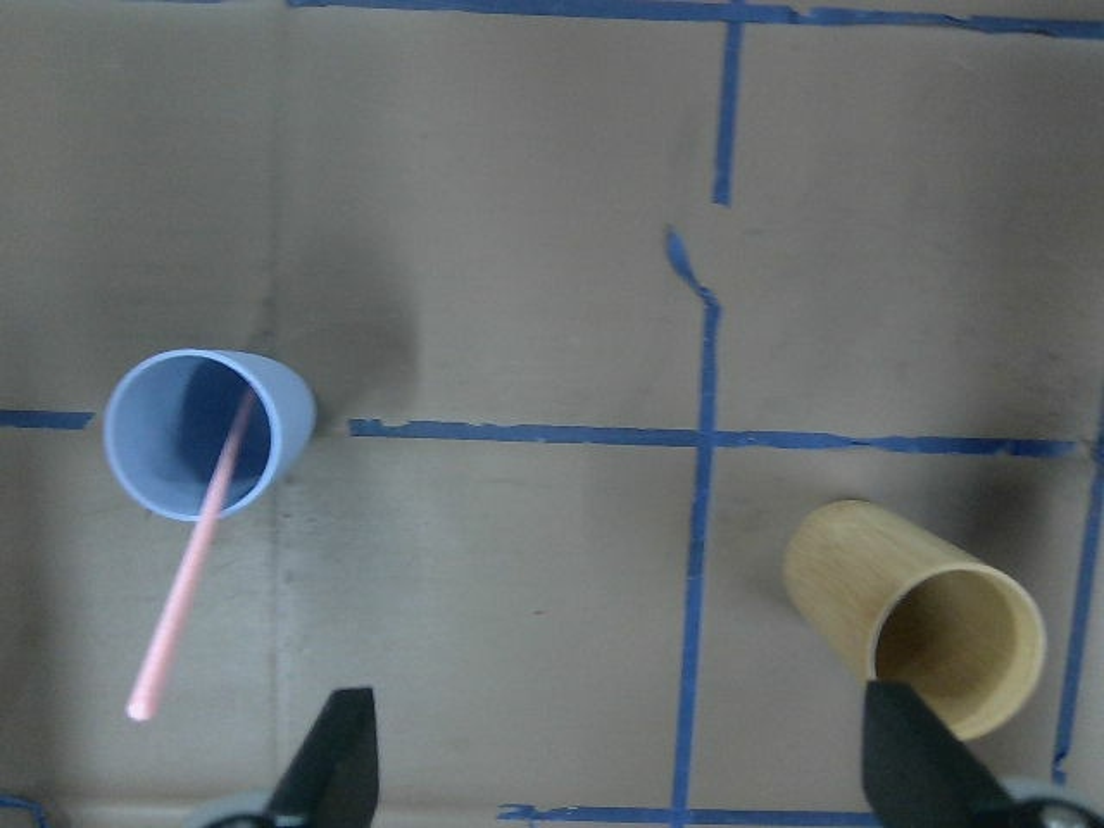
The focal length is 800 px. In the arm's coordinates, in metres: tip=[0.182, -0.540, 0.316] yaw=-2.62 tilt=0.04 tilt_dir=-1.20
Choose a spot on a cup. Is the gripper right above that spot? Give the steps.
Cup: pixel (175, 404)
Spot straight below the gripper: (574, 483)
Offset right in the picture ≈ -0.221 m
Offset up in the picture ≈ 0.052 m
Picture right, in the arm's axes = (cos(yaw), sin(yaw)) = (cos(-2.62), sin(-2.62)) = (-0.867, -0.498)
Picture up, in the arm's axes = (-sin(yaw), cos(yaw)) = (0.498, -0.867)
Move = offset right · picture right + offset up · picture up = -0.221 · (-0.867, -0.498) + 0.052 · (0.498, -0.867) = (0.218, 0.065) m
Target = tip + move = (0.182, -0.540) + (0.218, 0.065) = (0.400, -0.475) m
Distance to move = √(0.218² + 0.065²) = 0.227 m
Lined up (within 0.02 m)? 0.227 ≥ 0.02, so no
